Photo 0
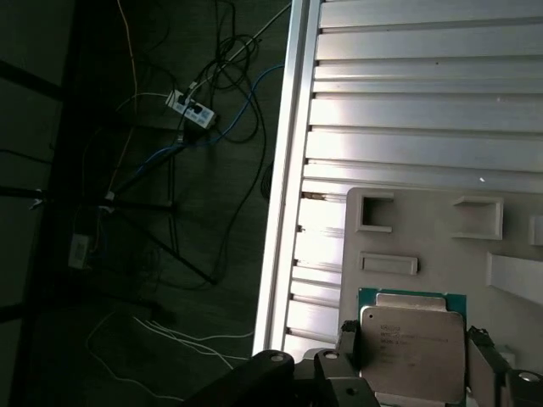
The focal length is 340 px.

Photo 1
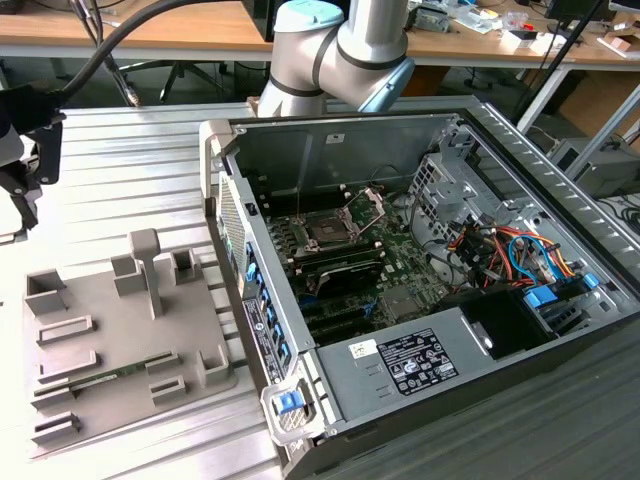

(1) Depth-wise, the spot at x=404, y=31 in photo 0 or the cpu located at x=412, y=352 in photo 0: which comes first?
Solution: cpu located at x=412, y=352 in photo 0
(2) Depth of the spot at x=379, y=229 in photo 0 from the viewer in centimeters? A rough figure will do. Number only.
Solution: 31
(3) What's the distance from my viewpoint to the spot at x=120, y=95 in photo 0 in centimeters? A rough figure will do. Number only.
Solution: 131
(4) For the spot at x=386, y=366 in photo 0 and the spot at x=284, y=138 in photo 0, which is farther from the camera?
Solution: spot at x=284, y=138 in photo 0
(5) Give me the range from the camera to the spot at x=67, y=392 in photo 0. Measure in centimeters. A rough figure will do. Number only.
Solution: 127
